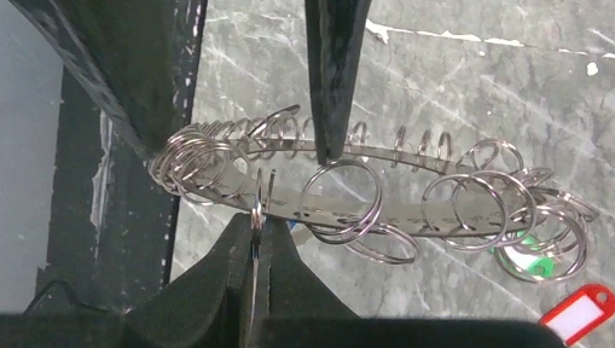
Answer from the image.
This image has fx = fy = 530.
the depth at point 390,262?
about 36 cm

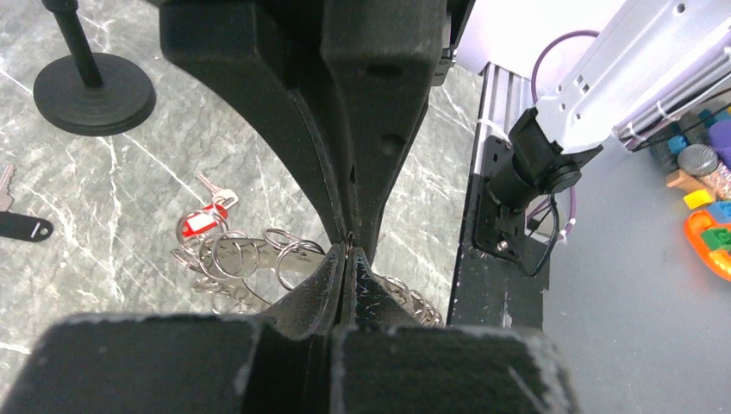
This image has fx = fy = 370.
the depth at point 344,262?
about 12 cm

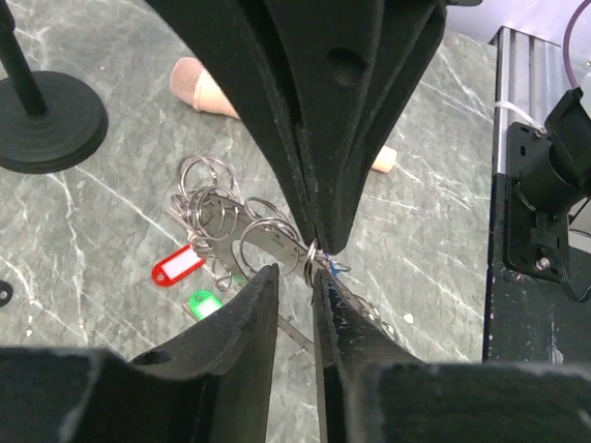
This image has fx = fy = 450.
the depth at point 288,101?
about 10 cm

